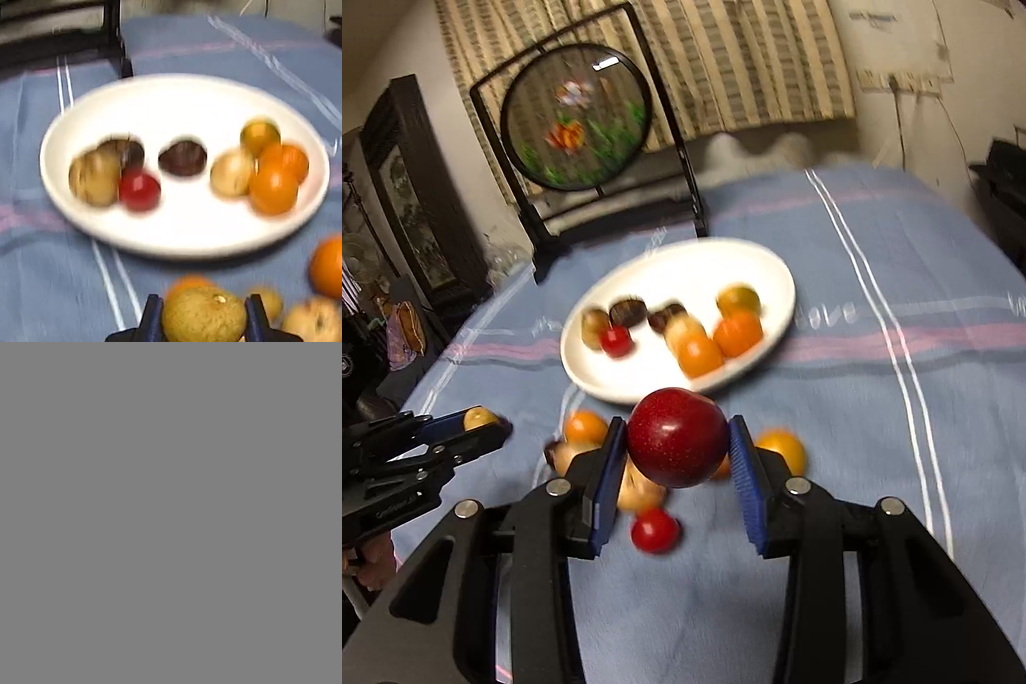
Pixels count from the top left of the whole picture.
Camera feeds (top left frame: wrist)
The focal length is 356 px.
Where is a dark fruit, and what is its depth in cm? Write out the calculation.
Location: (182, 159)
Endpoints: (158, 157), (206, 157)
Span in pixels = 206 - 158 = 48 px
Physical span ~ 4.1 cm
Distance from the camera = focal length * physical span / span in pixels = 356 * 4.1 / 48 = 30.4 cm
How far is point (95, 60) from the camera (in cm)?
50.8
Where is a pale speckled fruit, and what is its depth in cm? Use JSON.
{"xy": [314, 321], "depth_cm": 19.6}
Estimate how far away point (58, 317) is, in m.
0.211
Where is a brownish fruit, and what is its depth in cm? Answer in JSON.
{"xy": [93, 180], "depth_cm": 25.4}
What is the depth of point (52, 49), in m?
0.446
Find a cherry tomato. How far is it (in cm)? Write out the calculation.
Location: (139, 189)
Endpoints: (118, 190), (160, 190)
Span in pixels = 160 - 118 = 42 px
Physical span ~ 3.2 cm
Distance from the camera = focal length * physical span / span in pixels = 356 * 3.2 / 42 = 27.1 cm
